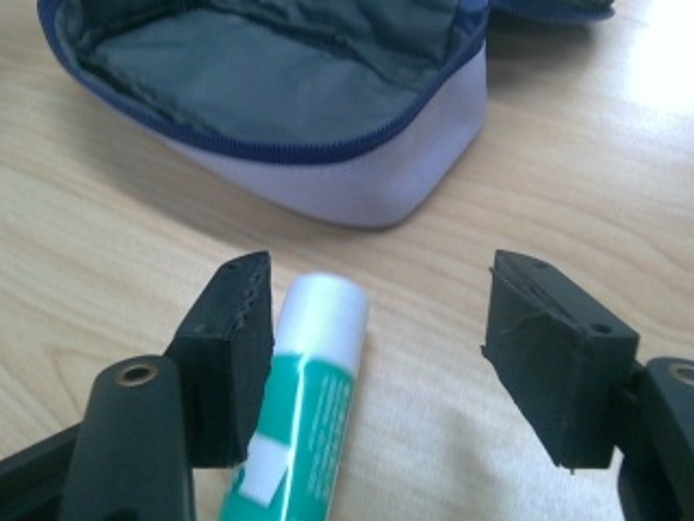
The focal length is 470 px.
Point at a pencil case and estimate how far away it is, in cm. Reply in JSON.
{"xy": [315, 96], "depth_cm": 22.9}
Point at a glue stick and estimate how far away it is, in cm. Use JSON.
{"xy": [283, 483], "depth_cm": 10.2}
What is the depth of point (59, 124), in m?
0.242
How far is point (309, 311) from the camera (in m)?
0.127
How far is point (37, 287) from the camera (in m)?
0.176
